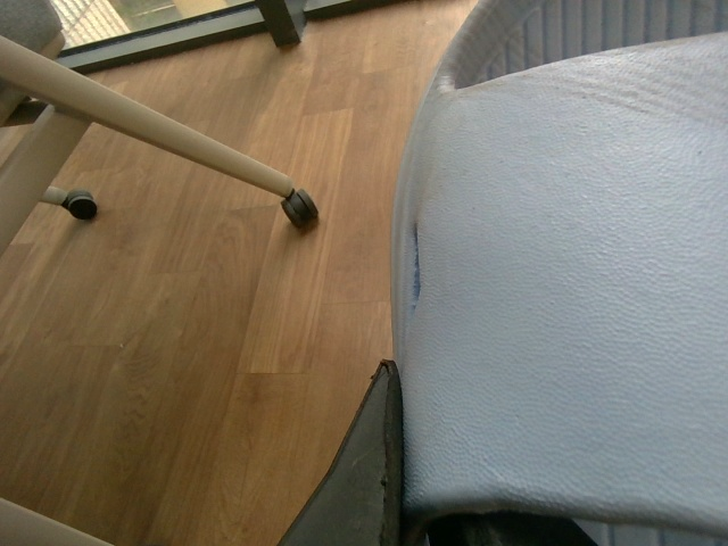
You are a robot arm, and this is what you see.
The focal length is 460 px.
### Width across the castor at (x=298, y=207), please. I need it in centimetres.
About 4.5 centimetres.

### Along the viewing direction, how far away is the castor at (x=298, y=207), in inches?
27.3 inches from the camera.

